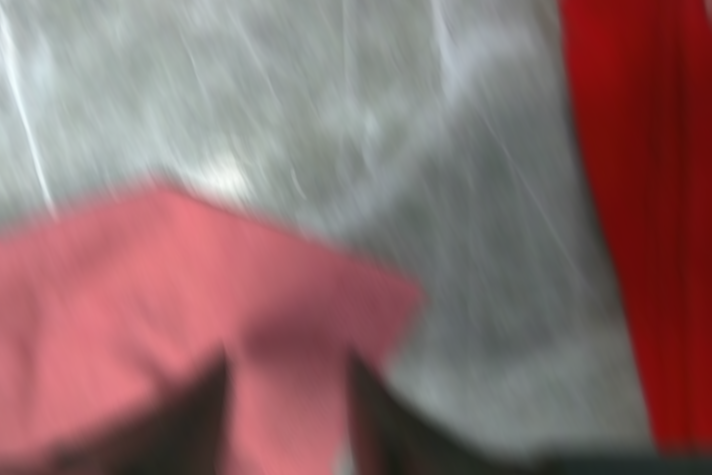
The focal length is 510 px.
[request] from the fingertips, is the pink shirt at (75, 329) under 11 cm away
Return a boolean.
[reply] true
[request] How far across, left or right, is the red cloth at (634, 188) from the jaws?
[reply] right by 8.6 cm
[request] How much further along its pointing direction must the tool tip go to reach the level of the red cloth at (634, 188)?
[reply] around 2.1 cm
